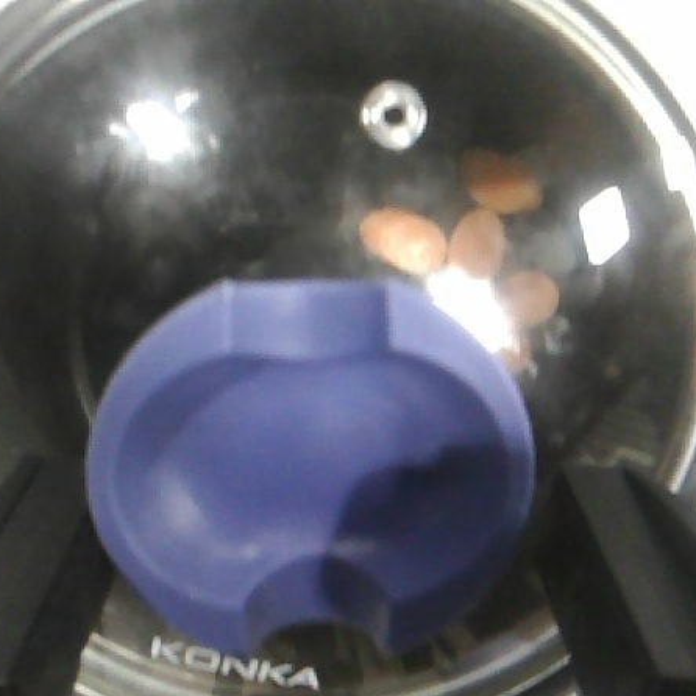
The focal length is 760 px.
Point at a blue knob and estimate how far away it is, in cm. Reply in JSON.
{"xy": [311, 453], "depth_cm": 10.4}
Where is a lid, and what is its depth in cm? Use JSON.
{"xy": [227, 128], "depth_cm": 21.8}
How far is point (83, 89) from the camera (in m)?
0.16
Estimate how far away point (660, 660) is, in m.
0.07
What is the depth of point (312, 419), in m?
0.10
